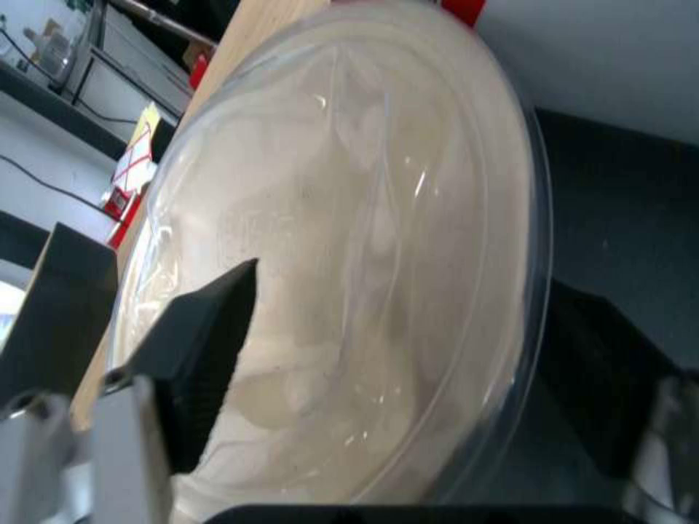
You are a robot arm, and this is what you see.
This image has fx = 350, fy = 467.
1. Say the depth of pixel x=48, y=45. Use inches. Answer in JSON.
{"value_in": 47.6}
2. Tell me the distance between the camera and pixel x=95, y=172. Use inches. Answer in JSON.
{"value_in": 35.7}
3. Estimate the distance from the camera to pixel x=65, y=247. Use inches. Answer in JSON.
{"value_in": 15.9}
